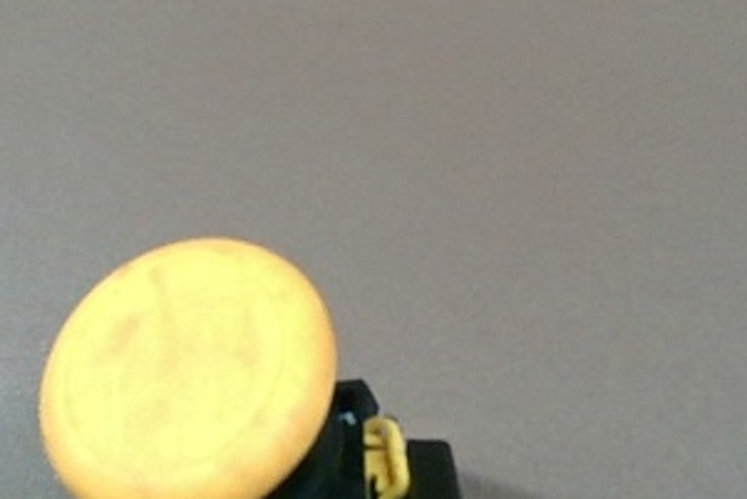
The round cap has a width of 3.5 centimeters.
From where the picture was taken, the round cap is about 10.6 centimeters away.
